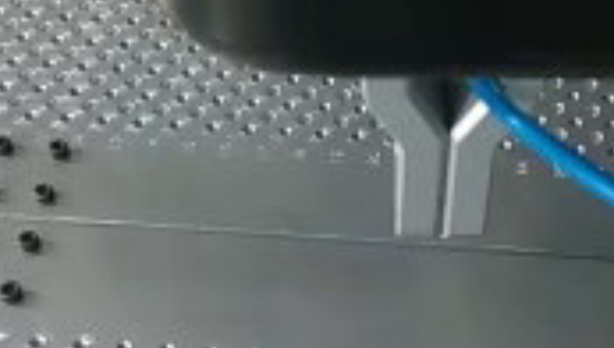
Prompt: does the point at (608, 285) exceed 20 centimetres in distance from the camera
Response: yes

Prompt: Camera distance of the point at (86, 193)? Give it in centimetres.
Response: 56.4 centimetres

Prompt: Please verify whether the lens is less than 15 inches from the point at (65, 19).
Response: no

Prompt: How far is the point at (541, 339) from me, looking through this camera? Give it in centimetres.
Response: 50.3 centimetres

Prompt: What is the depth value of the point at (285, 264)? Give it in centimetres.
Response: 53.3 centimetres

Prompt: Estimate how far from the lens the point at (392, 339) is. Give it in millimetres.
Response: 505 millimetres

